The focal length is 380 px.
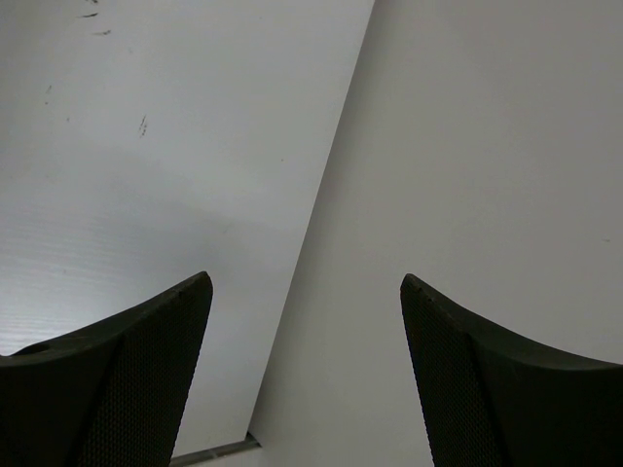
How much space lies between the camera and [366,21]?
1.639 feet

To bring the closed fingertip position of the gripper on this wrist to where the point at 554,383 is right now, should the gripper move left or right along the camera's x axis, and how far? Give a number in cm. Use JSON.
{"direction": "right", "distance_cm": 3.7}

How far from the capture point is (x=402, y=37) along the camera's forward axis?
0.504 metres

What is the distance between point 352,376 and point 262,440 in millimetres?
176

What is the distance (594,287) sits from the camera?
0.313 metres

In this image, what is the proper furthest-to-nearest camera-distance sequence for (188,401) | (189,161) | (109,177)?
(188,401) > (189,161) > (109,177)

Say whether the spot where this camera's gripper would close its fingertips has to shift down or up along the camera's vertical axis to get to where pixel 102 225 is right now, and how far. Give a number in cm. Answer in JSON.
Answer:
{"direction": "up", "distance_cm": 2.4}

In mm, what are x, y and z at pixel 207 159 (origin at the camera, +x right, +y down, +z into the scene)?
(-113, -72, 383)

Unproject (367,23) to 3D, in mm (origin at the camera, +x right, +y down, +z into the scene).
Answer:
(63, -275, 504)

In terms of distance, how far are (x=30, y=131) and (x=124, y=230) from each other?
10.2 cm

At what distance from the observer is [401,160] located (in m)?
0.466

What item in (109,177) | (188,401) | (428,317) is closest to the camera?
(428,317)

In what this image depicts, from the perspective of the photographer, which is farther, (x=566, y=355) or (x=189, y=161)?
(x=189, y=161)

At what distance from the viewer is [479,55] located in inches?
16.70

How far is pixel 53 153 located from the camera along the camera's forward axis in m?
0.291

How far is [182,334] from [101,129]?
0.264 m

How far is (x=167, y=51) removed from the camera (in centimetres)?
33.5

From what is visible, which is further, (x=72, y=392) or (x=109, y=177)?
(x=109, y=177)

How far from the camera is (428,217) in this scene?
428 millimetres

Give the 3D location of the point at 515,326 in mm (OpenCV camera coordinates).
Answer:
(179, 87, 347)

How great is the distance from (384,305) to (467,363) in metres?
0.369

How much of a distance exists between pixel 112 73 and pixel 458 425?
13.61 inches

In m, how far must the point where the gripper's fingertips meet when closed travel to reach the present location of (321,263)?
0.367

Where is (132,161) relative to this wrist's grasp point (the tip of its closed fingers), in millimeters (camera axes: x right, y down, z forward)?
(-158, -80, 184)

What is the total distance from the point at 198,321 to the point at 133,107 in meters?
0.263

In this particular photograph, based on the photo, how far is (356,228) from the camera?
1.613 feet

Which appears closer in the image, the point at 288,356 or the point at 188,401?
the point at 188,401
